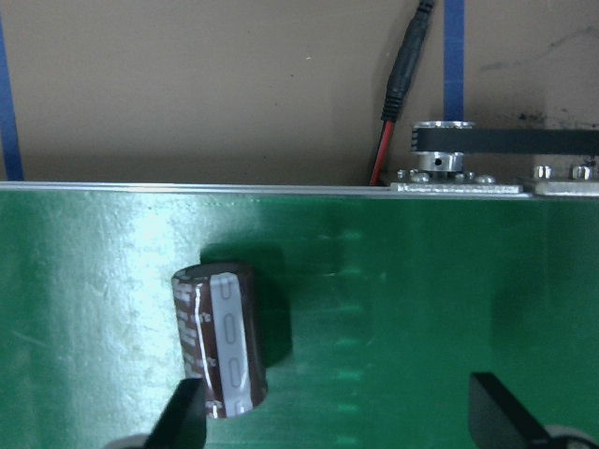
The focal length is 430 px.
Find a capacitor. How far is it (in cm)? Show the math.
Pixel: (215, 301)
Opposite edges: (210, 264), (230, 416)
Apparent span = √((230 - 210)² + (416 - 264)²) = 153 px
Actual span ≈ 5.8 cm
Depth = focal length · actual span / apparent span = 430 · 5.8 / 153 = 16.3 cm
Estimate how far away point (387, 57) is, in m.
0.220
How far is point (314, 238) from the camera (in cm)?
17.3
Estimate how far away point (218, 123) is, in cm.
23.2
